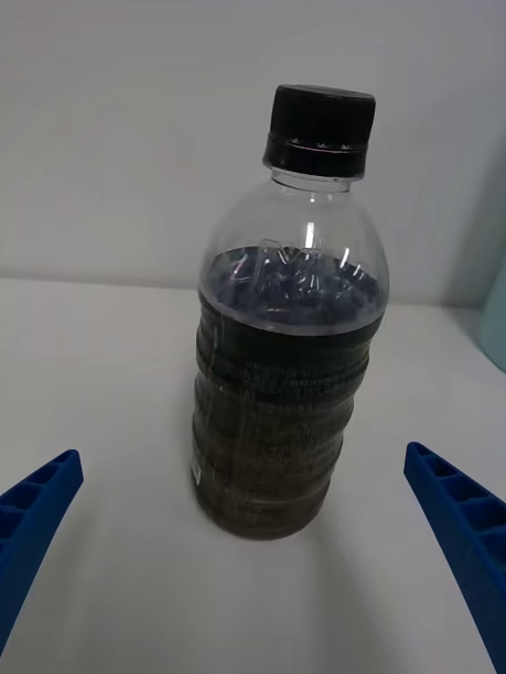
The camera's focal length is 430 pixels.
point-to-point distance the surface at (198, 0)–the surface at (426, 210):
23.4 cm
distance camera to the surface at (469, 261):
40.1 cm
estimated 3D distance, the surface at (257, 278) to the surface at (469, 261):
33.5 cm
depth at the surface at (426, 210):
37.2 cm
